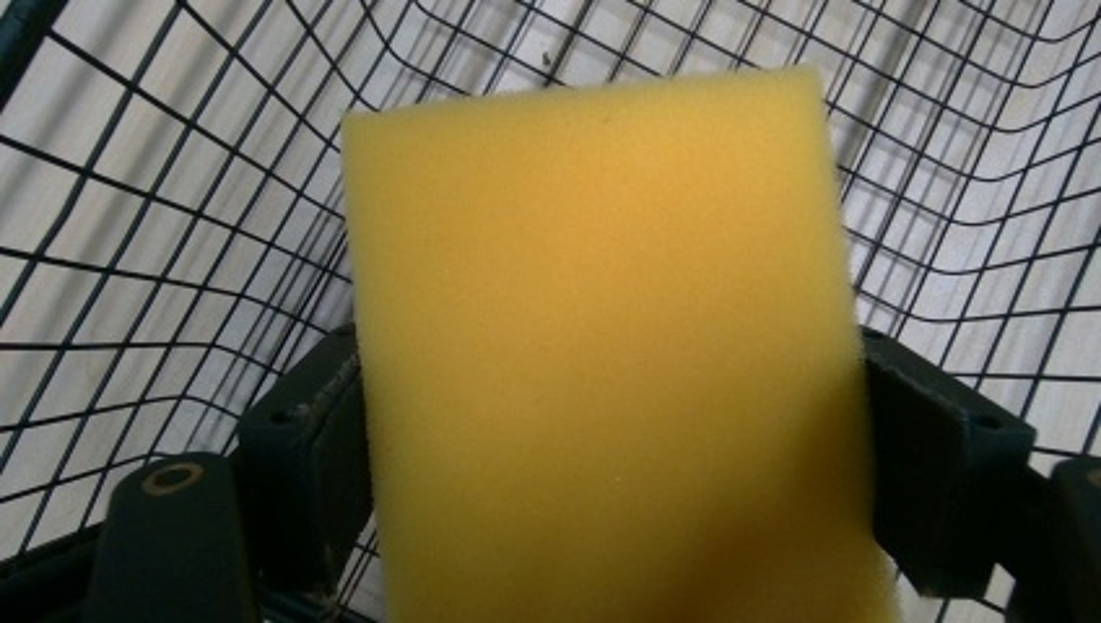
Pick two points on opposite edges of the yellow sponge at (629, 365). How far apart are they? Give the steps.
True size ~ 6.9 cm
Edge pixels: (366, 393), (859, 341)
Apparent size = sqrt((859 - 366)**2 + (393 - 341)**2) = 496 px
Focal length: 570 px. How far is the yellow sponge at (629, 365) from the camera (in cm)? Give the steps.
Distance from the camera = focal length * true size / apparent size = 570 * 6.9 / 496 = 7.9 cm
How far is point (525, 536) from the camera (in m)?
0.075
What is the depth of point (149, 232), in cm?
12.9
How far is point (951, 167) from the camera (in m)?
0.138
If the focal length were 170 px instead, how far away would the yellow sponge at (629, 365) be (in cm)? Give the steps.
Distance from the camera = focal length * true size / apparent size = 170 * 6.9 / 496 = 2.4 cm
